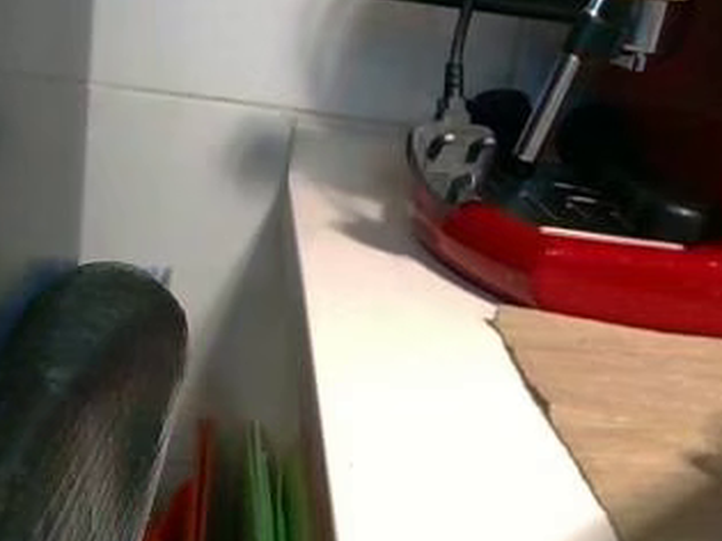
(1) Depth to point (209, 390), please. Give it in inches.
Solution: Around 27.8in
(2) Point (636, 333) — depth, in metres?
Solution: Around 0.433m
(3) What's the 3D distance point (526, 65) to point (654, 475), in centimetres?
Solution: Around 38.3cm
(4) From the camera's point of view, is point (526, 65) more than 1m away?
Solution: No
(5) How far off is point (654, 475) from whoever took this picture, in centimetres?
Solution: Around 30.6cm
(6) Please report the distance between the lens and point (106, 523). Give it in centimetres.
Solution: Around 7.8cm
